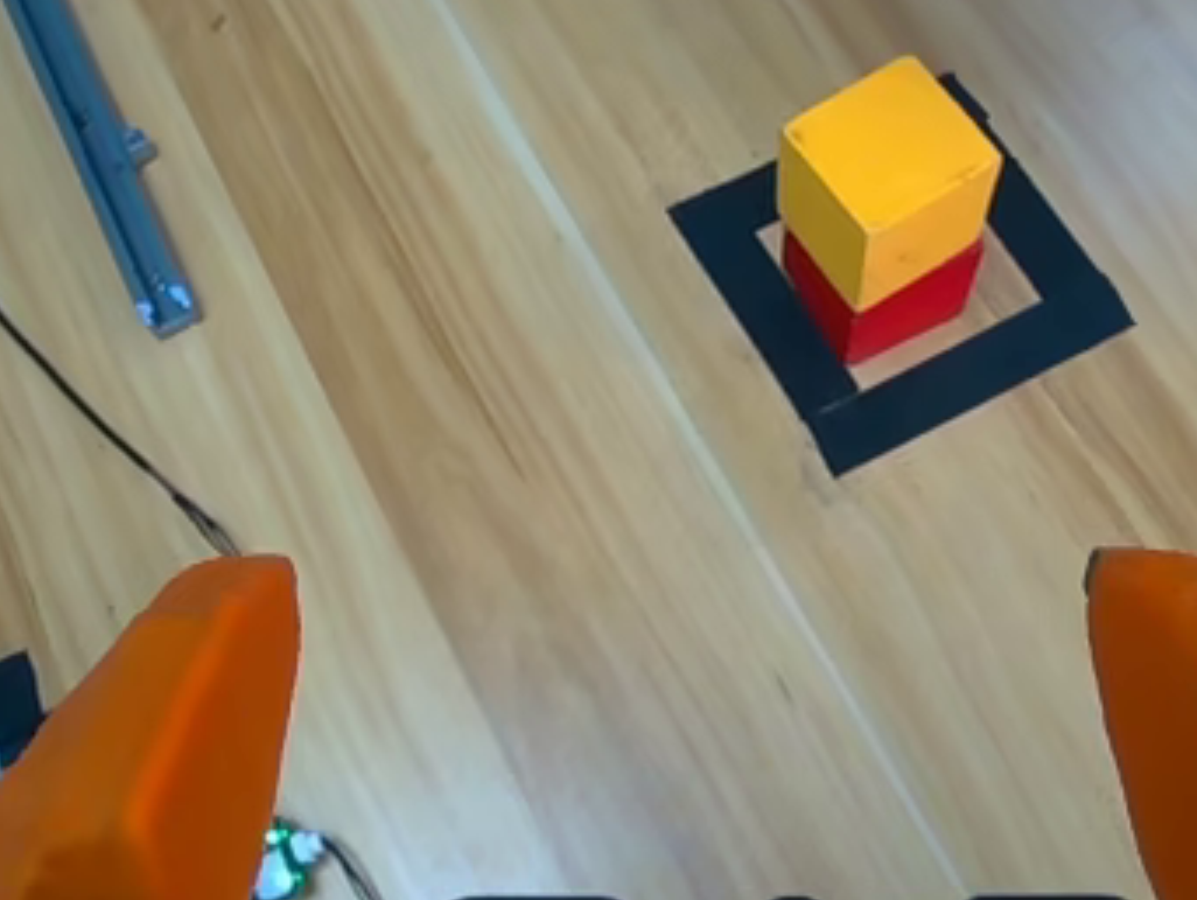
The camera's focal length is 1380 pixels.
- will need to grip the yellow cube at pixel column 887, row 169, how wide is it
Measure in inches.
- Around 2.1 inches.
